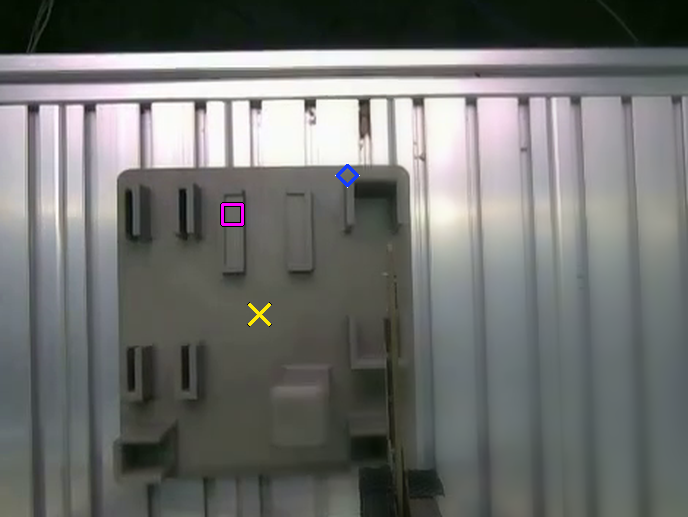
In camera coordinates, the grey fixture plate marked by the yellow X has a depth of 409 mm.
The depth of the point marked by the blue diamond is 417 mm.
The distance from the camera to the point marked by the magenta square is 404 mm.
